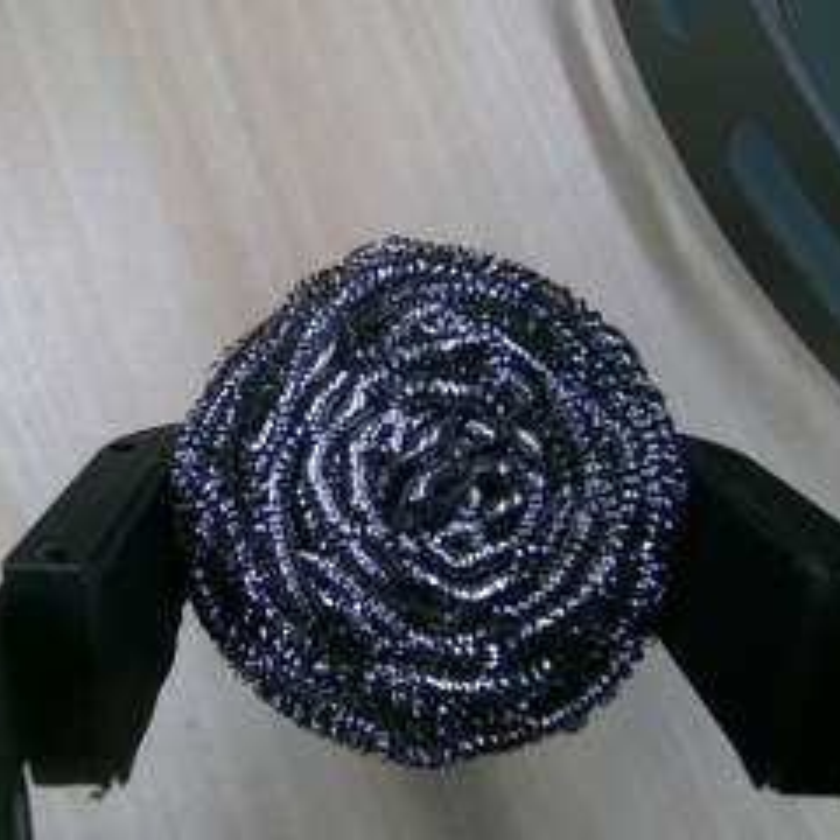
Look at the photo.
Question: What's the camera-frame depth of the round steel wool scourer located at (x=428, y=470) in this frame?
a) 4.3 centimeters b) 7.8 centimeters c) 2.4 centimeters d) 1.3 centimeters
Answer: b

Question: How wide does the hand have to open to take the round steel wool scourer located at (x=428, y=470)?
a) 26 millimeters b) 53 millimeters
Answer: b

